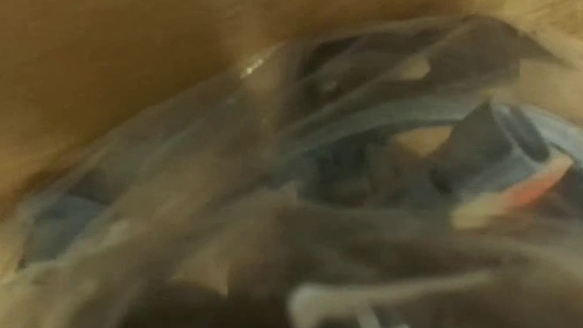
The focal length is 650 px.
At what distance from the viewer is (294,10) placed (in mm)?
151

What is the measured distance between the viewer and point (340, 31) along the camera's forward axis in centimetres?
15.7

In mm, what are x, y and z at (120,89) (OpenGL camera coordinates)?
(-40, 18, -151)

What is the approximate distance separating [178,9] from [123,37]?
1.3 cm

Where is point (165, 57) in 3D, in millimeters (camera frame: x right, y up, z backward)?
(-29, 24, -148)

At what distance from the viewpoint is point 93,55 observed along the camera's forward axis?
0.141 metres

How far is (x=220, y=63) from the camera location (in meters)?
0.155

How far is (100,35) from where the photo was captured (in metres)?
0.138

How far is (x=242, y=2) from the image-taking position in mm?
145

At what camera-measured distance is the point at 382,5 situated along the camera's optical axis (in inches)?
6.26

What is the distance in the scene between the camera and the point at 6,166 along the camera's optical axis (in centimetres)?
15.6

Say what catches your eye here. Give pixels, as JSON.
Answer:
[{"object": "cables", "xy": [425, 110]}]
